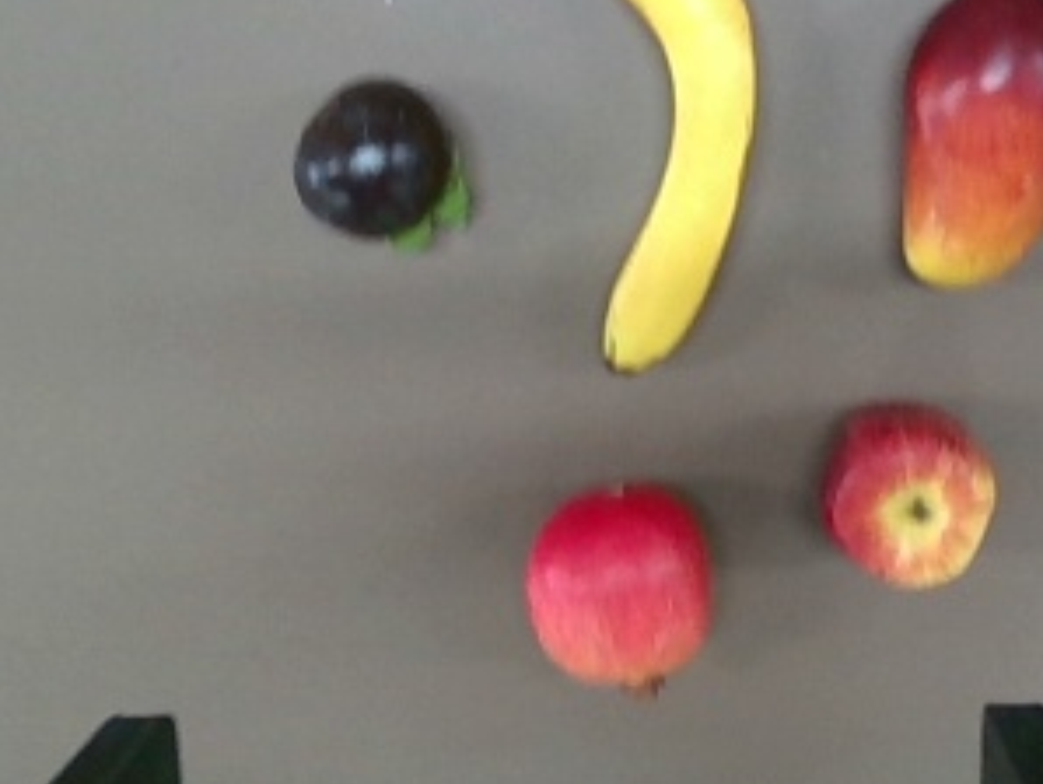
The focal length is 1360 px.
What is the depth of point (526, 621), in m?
0.597
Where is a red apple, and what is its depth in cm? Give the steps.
Pixel: (911, 491)
Edge pixels: (881, 577), (937, 407)
Span in pixels = sqrt((937 - 881)**2 + (577 - 407)**2) = 179 px
Actual span ~ 7.0 cm
Distance = focal length * actual span / span in pixels = 1360 * 7.0 / 179 = 53.2 cm
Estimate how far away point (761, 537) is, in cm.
58.8
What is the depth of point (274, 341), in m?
0.574
